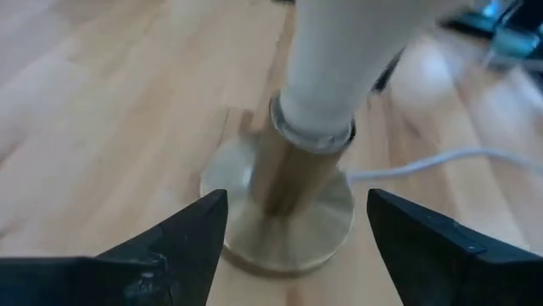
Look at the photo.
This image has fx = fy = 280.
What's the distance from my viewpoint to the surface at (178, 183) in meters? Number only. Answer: 0.177
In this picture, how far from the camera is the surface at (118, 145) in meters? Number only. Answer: 0.184
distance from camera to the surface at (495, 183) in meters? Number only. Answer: 0.242
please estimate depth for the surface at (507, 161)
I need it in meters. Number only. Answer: 0.265
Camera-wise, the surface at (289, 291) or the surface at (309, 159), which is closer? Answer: surface at (309, 159)
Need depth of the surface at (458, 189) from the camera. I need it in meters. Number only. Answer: 0.227
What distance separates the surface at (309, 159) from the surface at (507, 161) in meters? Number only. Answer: 0.257
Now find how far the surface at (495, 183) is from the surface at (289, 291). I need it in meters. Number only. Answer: 0.216
